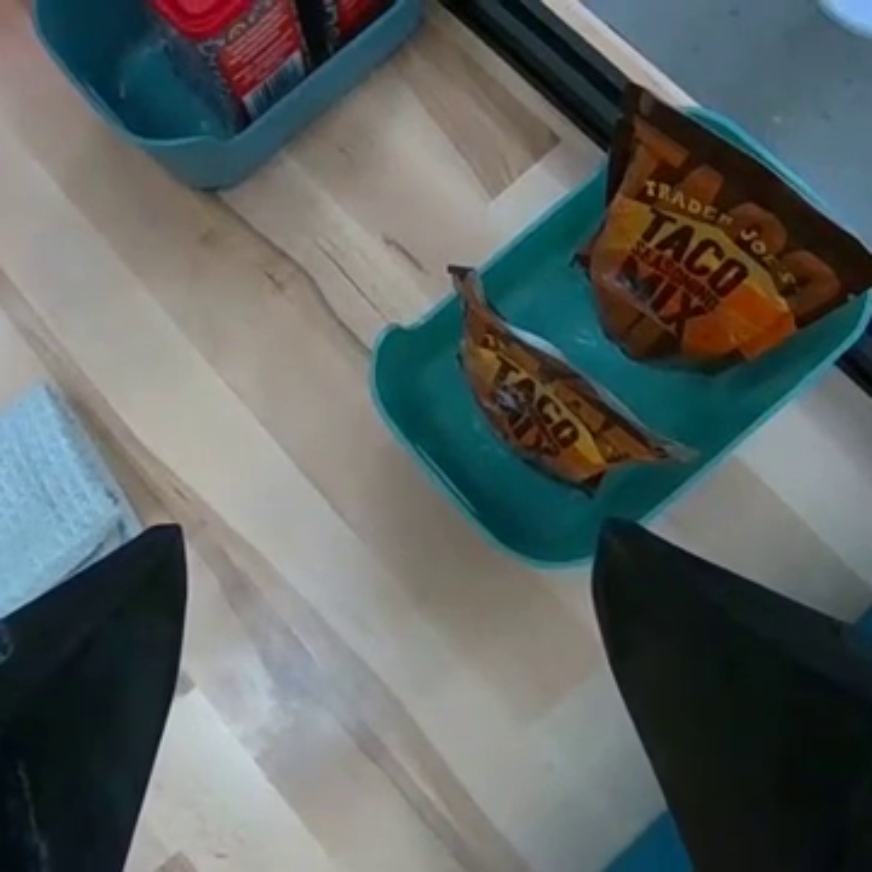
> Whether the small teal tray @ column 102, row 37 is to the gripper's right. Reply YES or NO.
NO
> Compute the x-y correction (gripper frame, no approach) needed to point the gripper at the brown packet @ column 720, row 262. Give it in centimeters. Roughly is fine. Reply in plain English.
To center the brown packet @ column 720, row 262 on the tool axis, the gripper moves 10 cm right and 2 cm up.
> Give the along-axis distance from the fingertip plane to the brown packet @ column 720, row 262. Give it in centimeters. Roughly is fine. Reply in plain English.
The brown packet @ column 720, row 262 lies ahead of the gripper tips, along the gripper axis, by 14 cm.
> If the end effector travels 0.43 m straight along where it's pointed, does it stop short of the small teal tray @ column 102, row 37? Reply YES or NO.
NO
